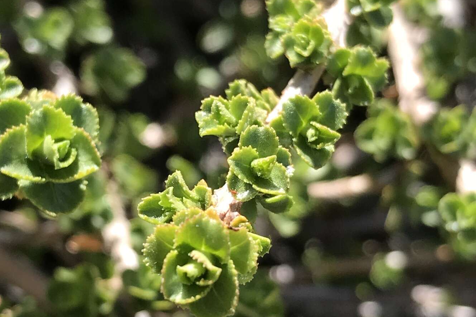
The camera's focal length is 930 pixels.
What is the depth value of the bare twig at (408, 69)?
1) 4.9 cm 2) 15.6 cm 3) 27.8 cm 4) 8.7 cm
2) 15.6 cm

